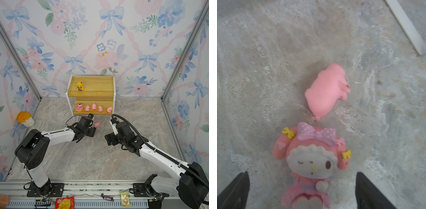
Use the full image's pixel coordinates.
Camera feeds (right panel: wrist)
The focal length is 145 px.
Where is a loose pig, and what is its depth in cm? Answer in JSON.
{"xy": [328, 89], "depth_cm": 12.3}
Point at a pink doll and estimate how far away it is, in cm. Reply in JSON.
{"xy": [310, 164], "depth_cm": 10.1}
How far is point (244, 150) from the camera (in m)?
0.140
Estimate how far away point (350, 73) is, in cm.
15.4
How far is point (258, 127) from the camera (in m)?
0.144
